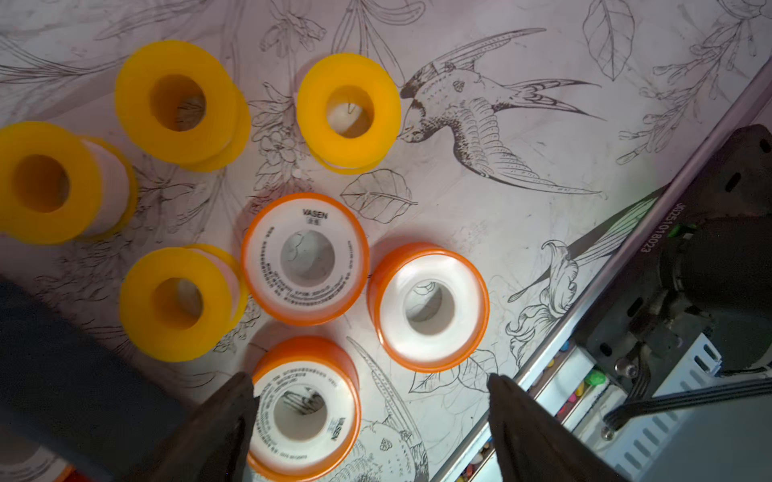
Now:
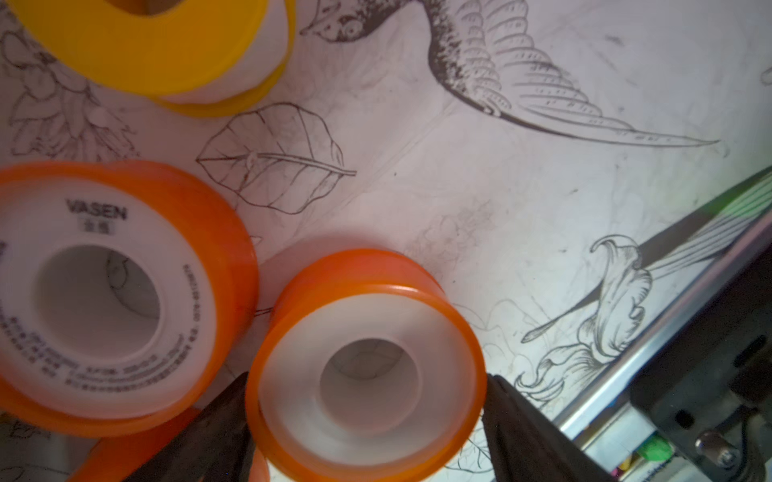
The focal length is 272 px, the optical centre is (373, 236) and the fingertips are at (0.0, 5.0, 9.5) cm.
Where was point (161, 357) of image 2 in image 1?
[331, 287]
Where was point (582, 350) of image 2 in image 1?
[543, 309]
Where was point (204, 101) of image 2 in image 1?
[350, 168]
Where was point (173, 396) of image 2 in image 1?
[334, 308]
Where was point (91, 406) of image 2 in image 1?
[294, 312]
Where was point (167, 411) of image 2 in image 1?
[330, 316]
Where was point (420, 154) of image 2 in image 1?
[449, 194]
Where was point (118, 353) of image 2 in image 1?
[311, 284]
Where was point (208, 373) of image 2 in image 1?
[352, 296]
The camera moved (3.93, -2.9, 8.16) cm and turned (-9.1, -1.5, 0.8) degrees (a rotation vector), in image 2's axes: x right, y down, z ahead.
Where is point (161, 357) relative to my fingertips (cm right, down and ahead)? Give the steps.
Match in image 1: (331, 287)
Lens distortion: small
With the camera's turn undone = (331, 287) rotated by (9.1, 1.5, -0.8) degrees = (339, 244)
Disparity in x = 339 - 161 = 178 px
Pixels from centre = 339 - 373 = -34 px
Depth = (focal length * move right - pixels from centre * move ahead) / disparity = (272 * 3.93 - (-34) * 8.16) / 178 = (1068.96 - (-277.44)) / 178 = 1346.4 / 178 = 7.6 cm
Right of the camera ~ -5.9 cm
Down from the camera ~ 3.2 cm
Offset = (right, down, depth) - fingertips = (-5.9, 3.2, 7.6) - (0.0, 5.0, 9.5) = (-5.9, -1.8, -1.9) cm
Between the fingers? no
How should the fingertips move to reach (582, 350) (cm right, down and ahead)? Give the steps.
Match in image 1: (543, 309)
Lens distortion: small
With the camera's turn undone = (543, 309) rotated by (9.1, 1.5, -0.8) degrees = (549, 263)
Disparity in y = 263 - 350 = -87 px
Pixels from centre = 263 - 236 = 27 px
Depth = (focal length * move down - pixels from centre * move ahead) / disparity = (272 * (-2.9) - 27 * 8.16) / (-87) = (-788.8 - 220.32) / (-87) = -1009.12 / (-87) = 11.6 cm
Right of the camera ~ 9.0 cm
Down from the camera ~ 4.6 cm
Offset = (right, down, depth) - fingertips = (9.0, 4.6, 11.6) - (0.0, 5.0, 9.5) = (9.0, -0.4, 2.1) cm
Between the fingers? no
